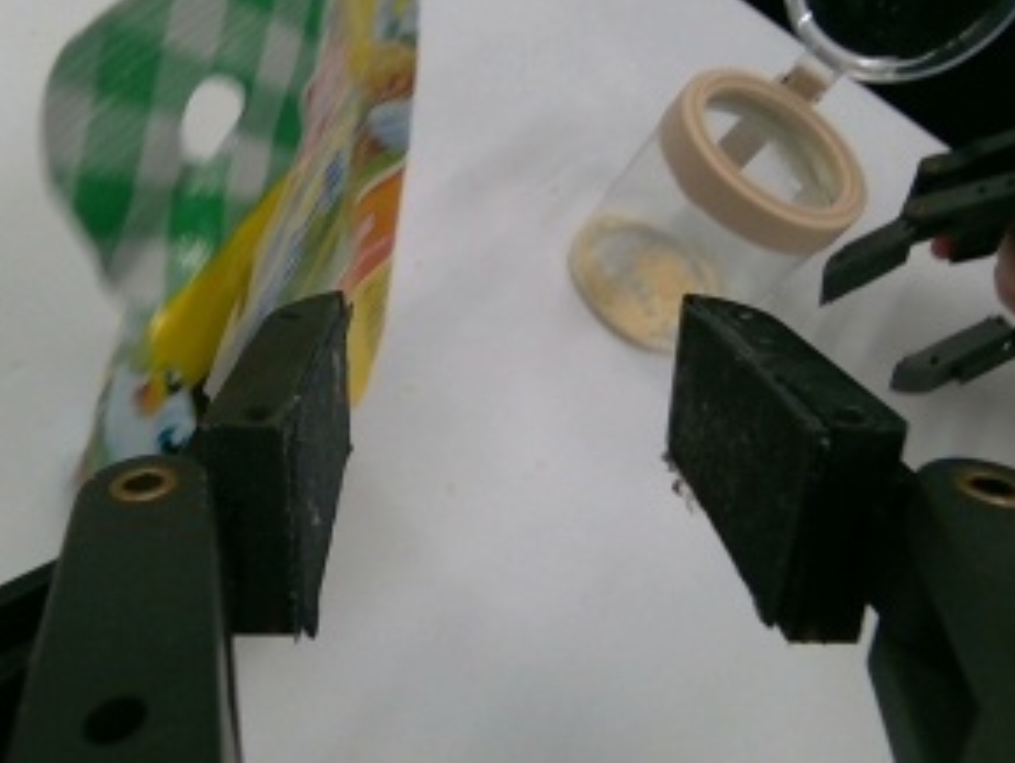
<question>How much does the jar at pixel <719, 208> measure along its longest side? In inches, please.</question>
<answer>~4.6 inches</answer>
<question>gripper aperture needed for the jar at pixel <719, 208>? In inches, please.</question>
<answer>~2.9 inches</answer>
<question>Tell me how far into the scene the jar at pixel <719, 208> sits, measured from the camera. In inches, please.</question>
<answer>~10.5 inches</answer>
